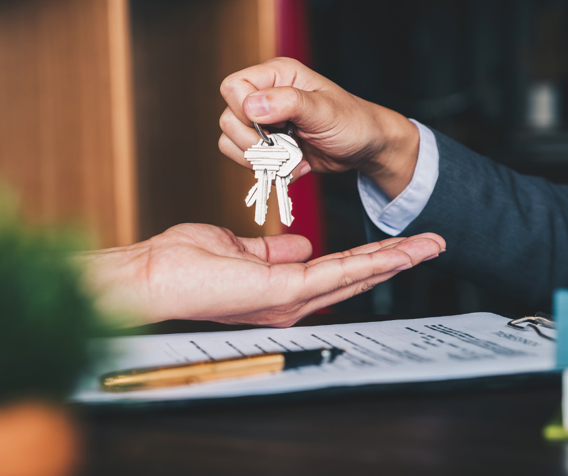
For this photo, is the document near <350, 367> or the bunch of keys near <271, 168> closer to the camera? Reply in plain English.
The document, I think.
closer to camera: the pen near <214, 369> or the key near <286, 176>? Reply in plain English.
The pen is in front.
How far is the pen near <214, 369> located from the bunch of keys near <271, 168>? Reply in plain English.
It comes to 17.5 cm.
Determine whether the document near <350, 367> or the key near <286, 176> is larger by longest dimension. Reply in plain English.
I think the document.
